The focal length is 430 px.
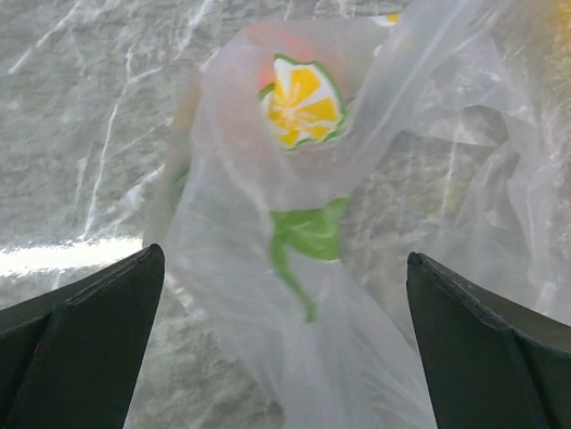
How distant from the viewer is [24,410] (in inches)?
3.10

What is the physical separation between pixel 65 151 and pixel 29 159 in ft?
0.080

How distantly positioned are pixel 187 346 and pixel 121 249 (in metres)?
0.085

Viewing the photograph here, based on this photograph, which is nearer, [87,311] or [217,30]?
[87,311]

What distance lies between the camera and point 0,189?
30.3 centimetres

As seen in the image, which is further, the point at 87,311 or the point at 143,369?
the point at 143,369

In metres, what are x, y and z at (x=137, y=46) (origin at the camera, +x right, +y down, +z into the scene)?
(-0.121, -0.137, 0.346)

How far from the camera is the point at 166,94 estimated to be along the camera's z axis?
1.126ft

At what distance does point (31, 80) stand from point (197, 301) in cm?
20.8

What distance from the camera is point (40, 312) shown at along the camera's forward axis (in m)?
0.090

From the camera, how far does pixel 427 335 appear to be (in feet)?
0.412

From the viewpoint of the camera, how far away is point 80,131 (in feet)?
1.060

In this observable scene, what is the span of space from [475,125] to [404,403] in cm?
26.4

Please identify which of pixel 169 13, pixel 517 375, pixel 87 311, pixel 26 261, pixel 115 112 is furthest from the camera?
pixel 169 13

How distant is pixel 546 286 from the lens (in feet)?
1.265

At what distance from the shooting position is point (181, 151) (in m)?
0.338

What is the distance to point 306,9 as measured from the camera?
0.389 m

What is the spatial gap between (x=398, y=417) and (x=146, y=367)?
194mm

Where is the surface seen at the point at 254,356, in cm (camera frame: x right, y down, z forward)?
(-2.3, 10.6, 31.6)

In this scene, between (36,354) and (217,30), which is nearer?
(36,354)

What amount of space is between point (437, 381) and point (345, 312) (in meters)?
0.216

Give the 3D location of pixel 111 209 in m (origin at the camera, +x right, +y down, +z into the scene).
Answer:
(-0.128, -0.004, 0.317)

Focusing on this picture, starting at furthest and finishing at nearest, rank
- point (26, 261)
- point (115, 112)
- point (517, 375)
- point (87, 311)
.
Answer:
point (115, 112), point (26, 261), point (87, 311), point (517, 375)
